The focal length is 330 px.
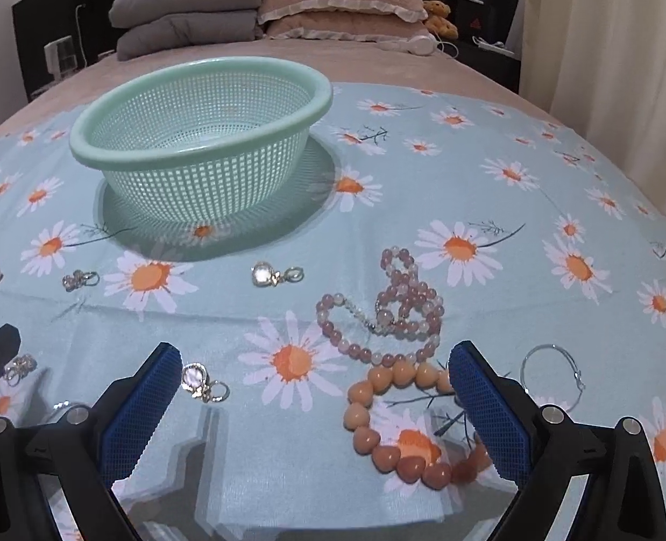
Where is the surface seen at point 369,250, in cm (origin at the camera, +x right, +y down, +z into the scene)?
(2.4, -1.3, 21.1)

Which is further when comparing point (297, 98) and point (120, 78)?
point (120, 78)

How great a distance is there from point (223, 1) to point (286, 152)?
3.909 ft

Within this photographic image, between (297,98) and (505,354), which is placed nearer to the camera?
(505,354)

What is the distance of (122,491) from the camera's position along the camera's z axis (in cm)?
9.9

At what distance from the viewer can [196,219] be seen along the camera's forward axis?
213 millimetres

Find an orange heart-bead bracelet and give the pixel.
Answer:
(398, 424)

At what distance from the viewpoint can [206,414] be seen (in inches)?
5.40

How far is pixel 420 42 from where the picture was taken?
85.7cm

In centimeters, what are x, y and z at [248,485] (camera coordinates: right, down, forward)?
(-3.4, 9.2, 11.6)

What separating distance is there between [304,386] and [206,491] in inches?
2.74

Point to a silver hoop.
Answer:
[554, 370]

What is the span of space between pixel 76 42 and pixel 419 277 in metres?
1.999

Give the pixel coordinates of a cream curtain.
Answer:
(635, 29)

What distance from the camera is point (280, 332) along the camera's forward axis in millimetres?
170

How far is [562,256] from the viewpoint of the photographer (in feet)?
0.702

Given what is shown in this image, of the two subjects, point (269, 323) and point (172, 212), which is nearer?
point (269, 323)

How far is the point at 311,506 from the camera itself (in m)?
0.112

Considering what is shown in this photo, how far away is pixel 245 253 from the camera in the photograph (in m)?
0.202

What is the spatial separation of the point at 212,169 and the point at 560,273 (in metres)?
0.244

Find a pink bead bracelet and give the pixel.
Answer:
[388,314]

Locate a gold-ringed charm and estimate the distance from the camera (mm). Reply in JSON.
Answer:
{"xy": [202, 381], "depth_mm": 147}

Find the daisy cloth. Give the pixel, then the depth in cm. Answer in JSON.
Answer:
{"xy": [501, 196], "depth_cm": 26.7}
